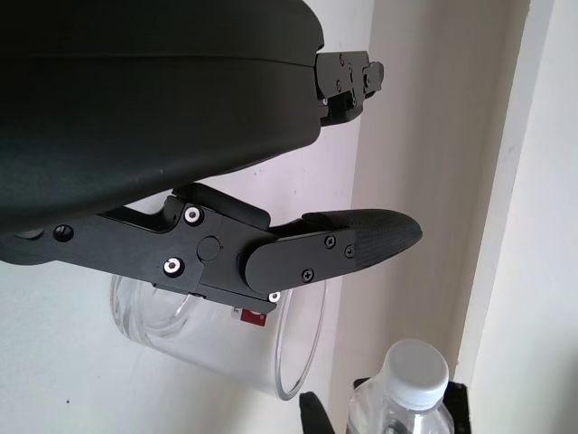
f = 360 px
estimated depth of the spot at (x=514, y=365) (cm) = 50.6
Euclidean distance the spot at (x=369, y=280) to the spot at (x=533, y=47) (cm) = 35.9
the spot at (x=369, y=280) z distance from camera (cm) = 55.5
